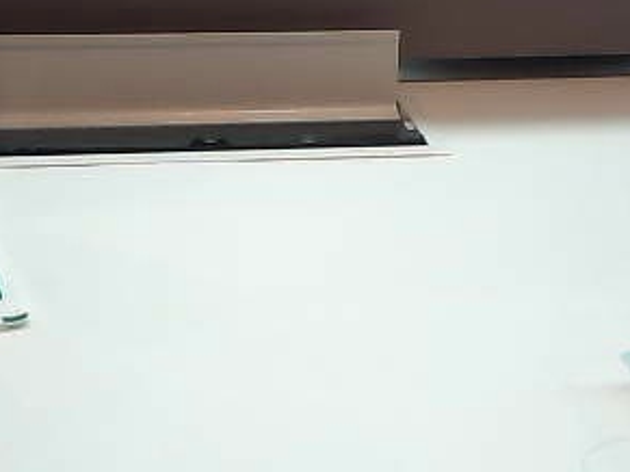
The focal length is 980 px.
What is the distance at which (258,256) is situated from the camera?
0.517 metres

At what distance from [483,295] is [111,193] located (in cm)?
23.3

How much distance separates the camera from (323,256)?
51.9cm

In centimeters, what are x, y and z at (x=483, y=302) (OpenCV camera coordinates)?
(8.2, 3.2, 48.2)

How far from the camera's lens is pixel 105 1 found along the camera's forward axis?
27.91 inches

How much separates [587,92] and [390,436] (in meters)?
0.473

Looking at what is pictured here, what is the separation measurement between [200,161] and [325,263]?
15.8 cm

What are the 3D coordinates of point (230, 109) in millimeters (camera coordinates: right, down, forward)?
(-62, -94, 720)

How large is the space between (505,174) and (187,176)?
0.657 feet

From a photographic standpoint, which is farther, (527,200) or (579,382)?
(527,200)

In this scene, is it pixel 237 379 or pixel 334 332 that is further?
pixel 334 332

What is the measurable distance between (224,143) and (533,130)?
0.714ft

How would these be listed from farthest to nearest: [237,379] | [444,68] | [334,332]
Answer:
[444,68] → [334,332] → [237,379]

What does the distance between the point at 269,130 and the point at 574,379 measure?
1.068ft

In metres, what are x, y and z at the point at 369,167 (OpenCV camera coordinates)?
(0.035, -0.044, 0.629)

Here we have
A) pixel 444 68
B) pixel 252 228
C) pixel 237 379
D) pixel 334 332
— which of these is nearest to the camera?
pixel 237 379

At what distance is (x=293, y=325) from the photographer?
1.494 feet

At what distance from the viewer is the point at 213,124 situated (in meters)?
0.692

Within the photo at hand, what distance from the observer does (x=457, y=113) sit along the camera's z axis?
72.3 centimetres

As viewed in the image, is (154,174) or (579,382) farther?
(154,174)

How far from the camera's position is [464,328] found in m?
0.459

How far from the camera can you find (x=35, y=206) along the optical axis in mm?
561

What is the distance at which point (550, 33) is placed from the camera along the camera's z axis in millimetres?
776
